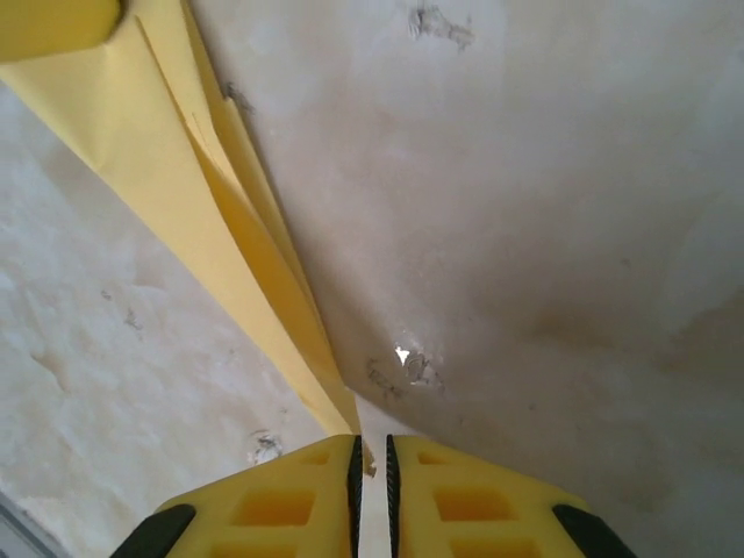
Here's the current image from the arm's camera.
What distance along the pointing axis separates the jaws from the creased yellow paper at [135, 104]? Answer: 2.7 inches.
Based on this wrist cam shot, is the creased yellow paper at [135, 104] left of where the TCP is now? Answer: Yes.
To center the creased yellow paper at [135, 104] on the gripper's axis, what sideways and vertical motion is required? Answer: Left: 2.6 inches / up: 2.5 inches.
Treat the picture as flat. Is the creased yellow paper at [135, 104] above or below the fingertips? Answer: Above.
